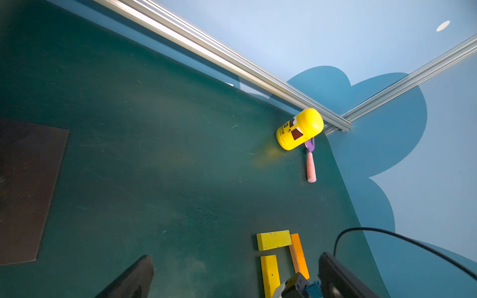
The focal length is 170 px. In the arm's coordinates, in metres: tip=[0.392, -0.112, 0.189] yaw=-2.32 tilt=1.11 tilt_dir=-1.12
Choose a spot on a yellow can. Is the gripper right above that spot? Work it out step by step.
Yellow can: pixel (299, 129)
Spot straight below the gripper: (158, 257)
Gap right in the image ≈ 0.266 m
Gap up in the image ≈ 0.266 m
Image right, in the arm's axes = (cos(yaw), sin(yaw)) = (cos(-2.32), sin(-2.32)) = (-0.681, -0.732)
Image up, in the arm's axes = (-sin(yaw), cos(yaw)) = (0.732, -0.681)
Move = gap right * image right + gap up * image up = 0.266 * (-0.681, -0.732) + 0.266 * (0.732, -0.681) = (0.014, -0.376) m
Target = tip + move = (0.392, -0.112) + (0.014, -0.376) = (0.406, -0.488) m
Distance to move = sqrt(0.014^2 + (-0.376)^2) = 0.376 m
Lined up (within 0.02 m)? 0.376 >= 0.02, so no
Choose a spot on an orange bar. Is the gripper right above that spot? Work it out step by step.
Orange bar: pixel (298, 255)
Spot straight below the gripper: (158, 257)
Gap right in the image ≈ 0.280 m
Gap up in the image ≈ 0.004 m
Image right, in the arm's axes = (cos(yaw), sin(yaw)) = (cos(-2.32), sin(-2.32)) = (-0.681, -0.732)
Image up, in the arm's axes = (-sin(yaw), cos(yaw)) = (0.732, -0.681)
Move = gap right * image right + gap up * image up = 0.280 * (-0.681, -0.732) + 0.004 * (0.732, -0.681) = (-0.188, -0.208) m
Target = tip + move = (0.392, -0.112) + (-0.188, -0.208) = (0.204, -0.320) m
Distance to move = sqrt((-0.188)^2 + (-0.208)^2) = 0.280 m
Lined up (within 0.02 m)? 0.280 >= 0.02, so no
